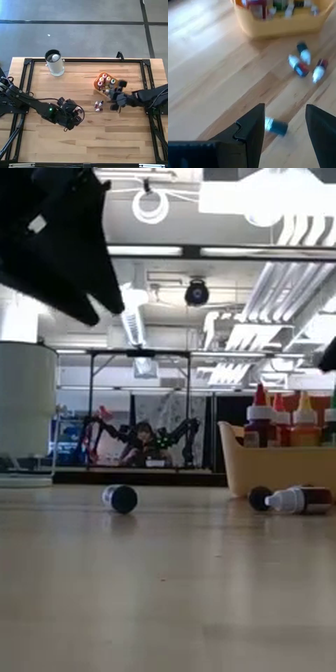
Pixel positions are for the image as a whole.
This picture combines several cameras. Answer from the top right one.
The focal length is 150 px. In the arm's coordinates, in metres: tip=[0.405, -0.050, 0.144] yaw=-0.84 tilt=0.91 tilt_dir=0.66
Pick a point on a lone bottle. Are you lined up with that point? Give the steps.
Lone bottle: at (275, 126)
Spot straight below the gripper: (272, 146)
Gap right in the picture ~ 0.003 m
Gap up in the picture ~ 0.026 m
Picture right, in the arm's axes = (cos(yaw), sin(yaw)) = (cos(-0.84), sin(-0.84)) = (0.667, -0.745)
Picture up, in the arm's axes = (-sin(yaw), cos(yaw)) = (0.745, 0.667)
Move = gap right * picture right + gap up * picture up = 0.003 * (0.667, -0.745) + 0.026 * (0.745, 0.667) = (0.021, 0.015) m
Target = tip + move = (0.405, -0.050) + (0.021, 0.015) = (0.426, -0.035) m
Distance to move = sqrt(0.021**2 + 0.015**2) = 0.026 m
Lined up (within 0.02 m)? 0.026 >= 0.02, so no
